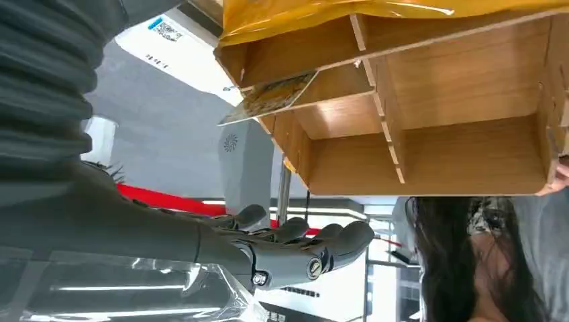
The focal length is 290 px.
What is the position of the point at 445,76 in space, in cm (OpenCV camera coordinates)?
(11.5, -6.3, 20.8)

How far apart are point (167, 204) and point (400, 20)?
102.1 centimetres

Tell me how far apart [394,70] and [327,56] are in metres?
0.064

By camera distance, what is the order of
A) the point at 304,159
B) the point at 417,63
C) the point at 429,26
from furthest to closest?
1. the point at 304,159
2. the point at 417,63
3. the point at 429,26

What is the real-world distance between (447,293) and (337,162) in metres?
0.579

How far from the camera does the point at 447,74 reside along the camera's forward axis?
20.6cm

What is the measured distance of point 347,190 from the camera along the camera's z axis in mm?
276

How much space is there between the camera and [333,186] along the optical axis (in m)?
0.284

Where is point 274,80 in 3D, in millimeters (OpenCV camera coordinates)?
(-7, -56, 198)

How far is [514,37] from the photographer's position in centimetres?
17.5

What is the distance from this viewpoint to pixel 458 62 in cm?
19.6

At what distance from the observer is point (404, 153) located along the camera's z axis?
0.248 meters

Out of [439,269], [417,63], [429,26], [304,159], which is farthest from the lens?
[439,269]

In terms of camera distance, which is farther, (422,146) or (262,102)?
(422,146)

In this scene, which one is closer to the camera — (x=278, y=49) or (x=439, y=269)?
(x=278, y=49)

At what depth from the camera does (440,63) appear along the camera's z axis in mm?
200

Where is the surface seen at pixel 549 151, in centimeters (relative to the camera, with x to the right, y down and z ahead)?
(17.2, -0.8, 18.6)

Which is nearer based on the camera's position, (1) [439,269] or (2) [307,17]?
(2) [307,17]

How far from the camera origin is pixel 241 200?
1241mm

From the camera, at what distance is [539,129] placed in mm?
205

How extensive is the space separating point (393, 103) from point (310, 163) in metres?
0.110

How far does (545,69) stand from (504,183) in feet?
0.265

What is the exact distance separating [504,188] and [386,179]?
8.6 centimetres
